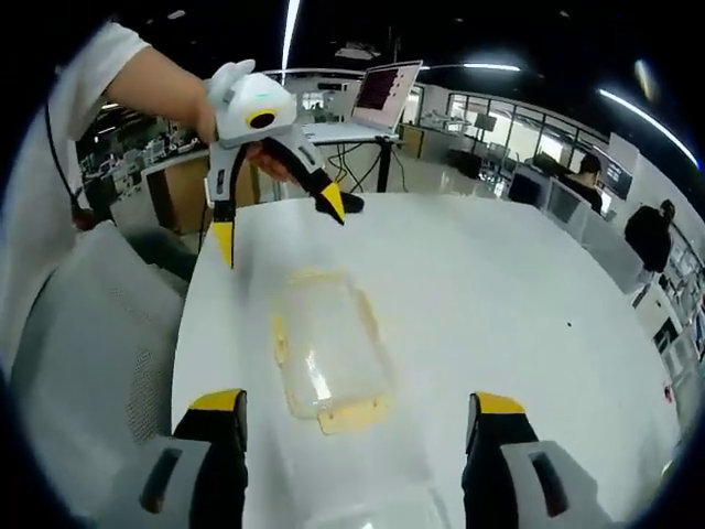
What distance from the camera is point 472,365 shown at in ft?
0.766

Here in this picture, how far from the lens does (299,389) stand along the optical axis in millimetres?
203

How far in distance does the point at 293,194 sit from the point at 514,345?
2310 millimetres

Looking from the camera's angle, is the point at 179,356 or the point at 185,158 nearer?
the point at 179,356

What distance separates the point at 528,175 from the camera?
2.942 m

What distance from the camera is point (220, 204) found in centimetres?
20.0

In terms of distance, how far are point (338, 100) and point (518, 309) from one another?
229.82 inches

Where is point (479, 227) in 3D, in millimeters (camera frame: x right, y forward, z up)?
(308, 497, 133)

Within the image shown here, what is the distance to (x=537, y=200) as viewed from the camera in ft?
9.148

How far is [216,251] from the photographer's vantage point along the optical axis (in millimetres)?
349

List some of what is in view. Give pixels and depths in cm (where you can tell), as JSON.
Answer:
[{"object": "container", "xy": [327, 347], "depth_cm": 24.1}, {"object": "chair", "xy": [99, 342]}, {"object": "raised laptop", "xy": [380, 94], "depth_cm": 53.0}]

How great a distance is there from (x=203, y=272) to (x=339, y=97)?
579.3 cm

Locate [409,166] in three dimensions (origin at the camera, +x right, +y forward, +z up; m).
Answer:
(1.007, 3.768, 2.090)

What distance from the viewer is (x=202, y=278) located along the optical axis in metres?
0.301

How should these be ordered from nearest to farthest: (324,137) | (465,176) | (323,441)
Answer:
(323,441)
(324,137)
(465,176)

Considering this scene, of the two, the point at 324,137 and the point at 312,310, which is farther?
the point at 324,137

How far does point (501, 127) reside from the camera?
3.740m

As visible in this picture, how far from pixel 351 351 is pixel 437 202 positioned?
501 mm
